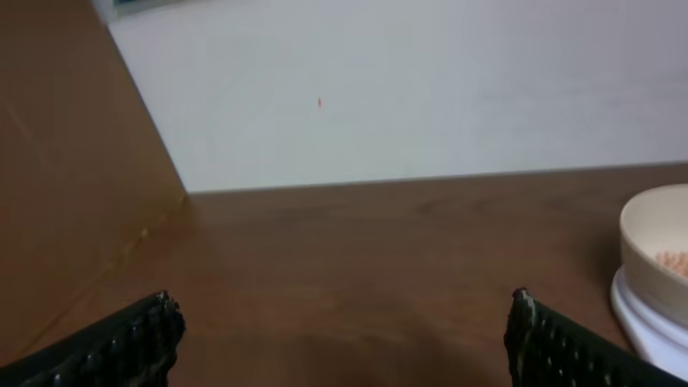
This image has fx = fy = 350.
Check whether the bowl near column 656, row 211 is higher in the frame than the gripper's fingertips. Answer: Yes
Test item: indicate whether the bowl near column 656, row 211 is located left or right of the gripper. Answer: Right
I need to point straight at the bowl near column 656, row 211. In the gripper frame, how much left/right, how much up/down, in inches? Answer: Right by 12.6 in, then down by 4.0 in
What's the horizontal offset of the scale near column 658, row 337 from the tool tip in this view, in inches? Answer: Right by 10.9 in
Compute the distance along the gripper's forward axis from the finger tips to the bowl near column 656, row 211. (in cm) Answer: 24.3 cm
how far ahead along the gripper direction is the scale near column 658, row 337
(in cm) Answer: 15.0 cm
